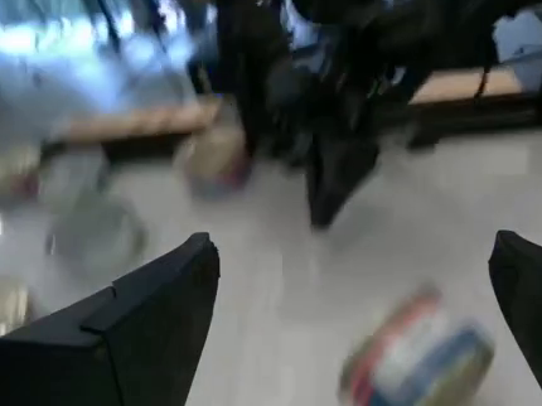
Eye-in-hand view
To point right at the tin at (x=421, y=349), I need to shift four centimetres to the right and nine centimetres down.
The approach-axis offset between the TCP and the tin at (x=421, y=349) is seven centimetres.
